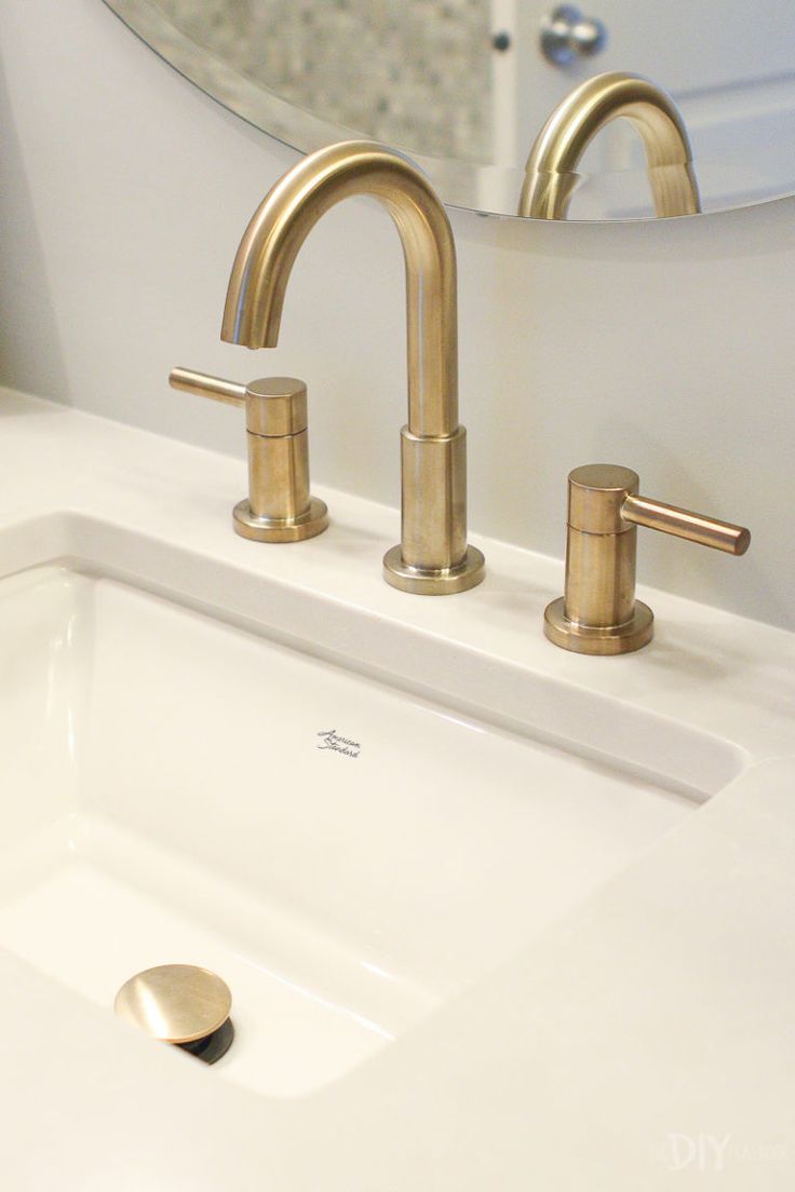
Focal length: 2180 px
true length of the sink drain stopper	0.057 meters
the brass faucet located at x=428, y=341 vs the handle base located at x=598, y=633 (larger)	The brass faucet
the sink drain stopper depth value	1.024 meters
